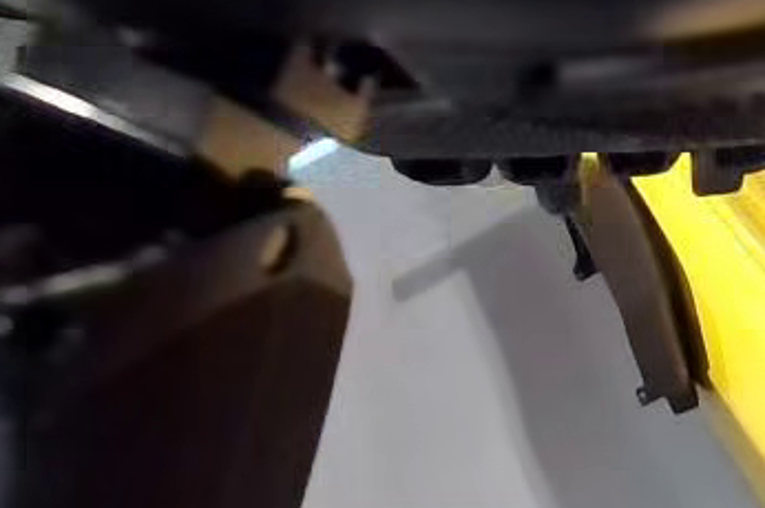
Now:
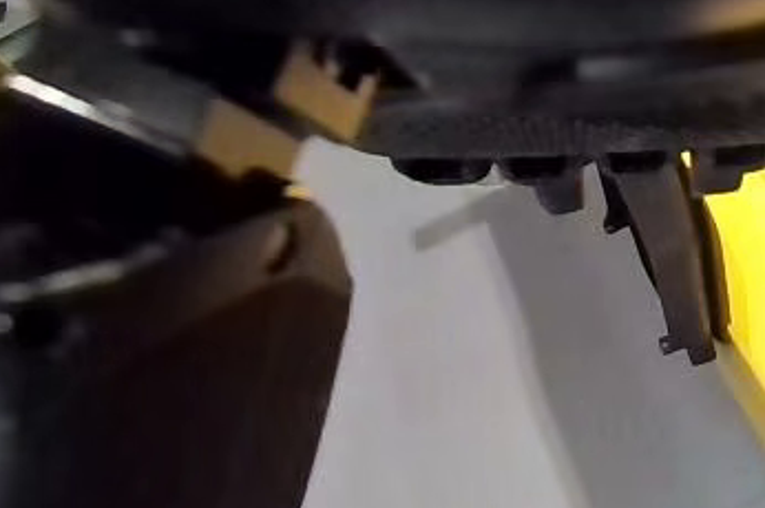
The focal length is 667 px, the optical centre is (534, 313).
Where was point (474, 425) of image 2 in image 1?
[459, 481]
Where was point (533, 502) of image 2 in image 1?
out of view
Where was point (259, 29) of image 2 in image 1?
on the gripper
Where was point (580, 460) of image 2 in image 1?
out of view
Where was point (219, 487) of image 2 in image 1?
on the gripper
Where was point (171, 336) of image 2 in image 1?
on the gripper
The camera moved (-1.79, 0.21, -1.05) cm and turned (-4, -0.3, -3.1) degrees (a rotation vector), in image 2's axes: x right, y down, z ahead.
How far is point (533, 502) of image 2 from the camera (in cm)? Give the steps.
Match in image 1: out of view, so can't triangulate
Depth by eye ≈ 69.2 cm
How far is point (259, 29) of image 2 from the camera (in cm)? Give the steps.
Match in image 1: it moves with the camera, so can't triangulate
Depth by eye ≈ 5.3 cm
